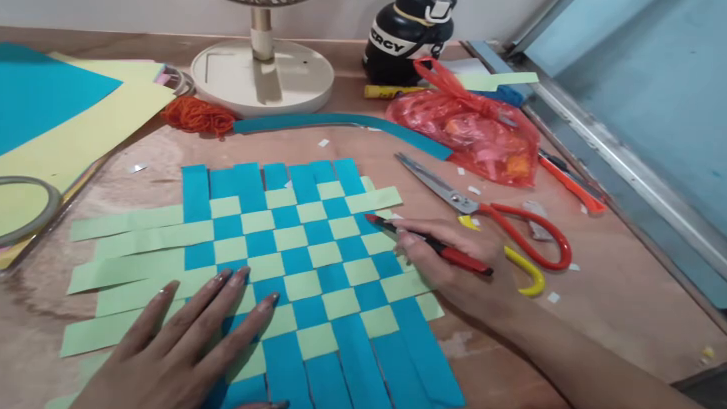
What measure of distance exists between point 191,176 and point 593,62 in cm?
82.8

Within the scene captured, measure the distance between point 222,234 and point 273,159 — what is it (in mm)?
120

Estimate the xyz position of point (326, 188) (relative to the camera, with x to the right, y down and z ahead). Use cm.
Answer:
(-4.3, -2.4, 35.9)

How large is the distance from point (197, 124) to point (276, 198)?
0.483 ft

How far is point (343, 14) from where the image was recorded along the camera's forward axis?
43.9cm

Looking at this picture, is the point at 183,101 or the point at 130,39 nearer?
the point at 183,101

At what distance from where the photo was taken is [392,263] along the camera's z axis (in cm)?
33.8

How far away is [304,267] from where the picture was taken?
1.052 feet

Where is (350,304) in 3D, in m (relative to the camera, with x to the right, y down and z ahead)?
(-0.013, 0.114, 0.317)

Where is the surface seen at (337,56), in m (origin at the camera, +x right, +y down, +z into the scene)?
(-0.043, -0.328, 0.475)

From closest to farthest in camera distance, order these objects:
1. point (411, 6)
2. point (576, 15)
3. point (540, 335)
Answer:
point (540, 335)
point (411, 6)
point (576, 15)

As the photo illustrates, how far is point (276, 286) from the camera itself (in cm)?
30.9

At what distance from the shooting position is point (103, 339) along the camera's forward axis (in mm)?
265

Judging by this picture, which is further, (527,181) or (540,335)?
(527,181)

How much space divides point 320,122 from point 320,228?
188 mm

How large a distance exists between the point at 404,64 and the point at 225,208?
36.2 centimetres

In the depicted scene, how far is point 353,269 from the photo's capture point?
32.8 centimetres

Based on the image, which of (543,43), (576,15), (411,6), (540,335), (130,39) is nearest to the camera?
(540,335)

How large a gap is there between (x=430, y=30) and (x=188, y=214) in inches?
15.51

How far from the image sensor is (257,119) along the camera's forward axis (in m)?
0.37

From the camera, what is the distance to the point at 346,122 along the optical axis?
1.349 feet

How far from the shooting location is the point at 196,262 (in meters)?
0.30

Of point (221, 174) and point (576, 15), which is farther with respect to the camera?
point (576, 15)
